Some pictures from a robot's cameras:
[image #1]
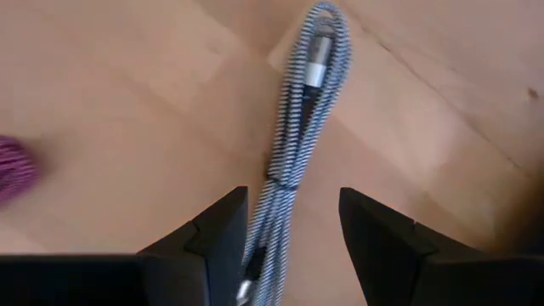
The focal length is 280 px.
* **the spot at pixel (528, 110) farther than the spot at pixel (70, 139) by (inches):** 0.9
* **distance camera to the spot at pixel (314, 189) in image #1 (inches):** 5.6
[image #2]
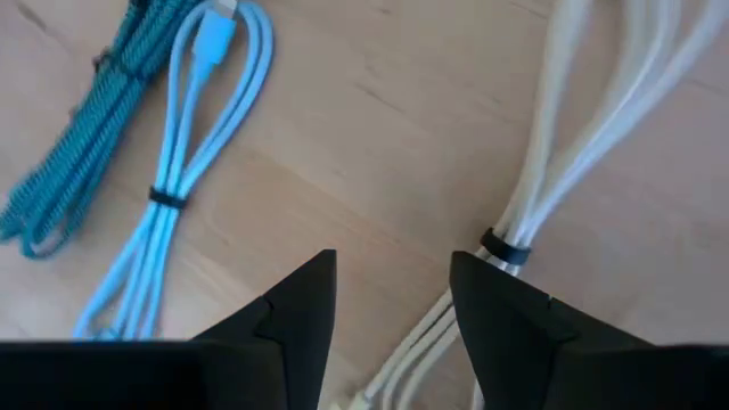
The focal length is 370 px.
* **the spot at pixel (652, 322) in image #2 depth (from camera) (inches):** 3.9
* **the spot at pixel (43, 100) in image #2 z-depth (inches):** 6.4
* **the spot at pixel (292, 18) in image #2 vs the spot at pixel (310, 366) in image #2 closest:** spot at pixel (310, 366) in image #2
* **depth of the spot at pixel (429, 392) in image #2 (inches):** 4.7
